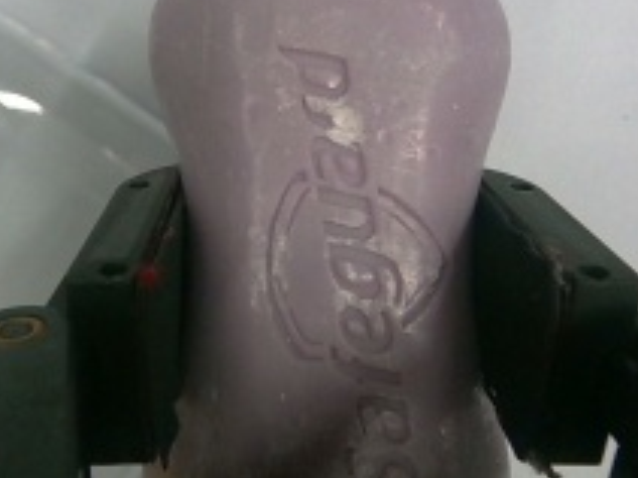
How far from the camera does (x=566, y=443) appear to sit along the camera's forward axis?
76mm

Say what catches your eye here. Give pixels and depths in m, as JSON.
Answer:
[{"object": "lilac soap bar", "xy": [334, 231], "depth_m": 0.071}]

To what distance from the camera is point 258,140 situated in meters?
0.070

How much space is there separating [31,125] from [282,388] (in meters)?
0.099

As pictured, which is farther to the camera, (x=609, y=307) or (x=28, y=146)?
(x=28, y=146)

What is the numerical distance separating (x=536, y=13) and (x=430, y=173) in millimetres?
93

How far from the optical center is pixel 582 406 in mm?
74

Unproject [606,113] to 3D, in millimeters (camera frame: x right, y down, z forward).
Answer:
(64, -28, 151)

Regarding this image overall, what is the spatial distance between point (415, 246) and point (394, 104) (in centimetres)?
1.6

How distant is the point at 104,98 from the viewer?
0.140 m

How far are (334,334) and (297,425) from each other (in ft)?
0.034

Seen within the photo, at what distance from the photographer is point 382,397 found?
0.238ft

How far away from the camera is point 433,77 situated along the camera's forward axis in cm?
7.1

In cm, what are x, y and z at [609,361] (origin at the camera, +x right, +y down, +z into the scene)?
(3.0, 1.3, 7.2)

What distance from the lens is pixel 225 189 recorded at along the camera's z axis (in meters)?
0.071

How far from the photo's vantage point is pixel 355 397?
7.2 centimetres

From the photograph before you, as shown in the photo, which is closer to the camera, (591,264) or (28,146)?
(591,264)
